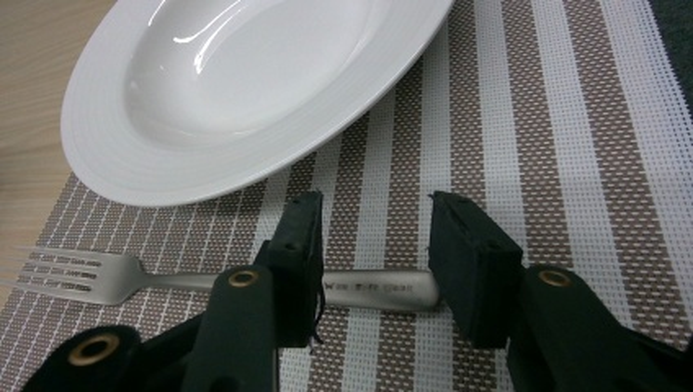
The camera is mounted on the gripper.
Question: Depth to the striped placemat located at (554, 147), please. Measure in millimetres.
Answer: 120 millimetres

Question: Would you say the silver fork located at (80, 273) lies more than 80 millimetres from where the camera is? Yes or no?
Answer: yes

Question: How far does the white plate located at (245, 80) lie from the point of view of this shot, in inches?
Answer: 7.5 inches

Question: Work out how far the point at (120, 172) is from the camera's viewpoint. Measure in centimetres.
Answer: 14.8 centimetres

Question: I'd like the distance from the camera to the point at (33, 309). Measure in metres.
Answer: 0.179 metres

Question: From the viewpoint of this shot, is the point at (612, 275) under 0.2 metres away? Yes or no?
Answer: yes

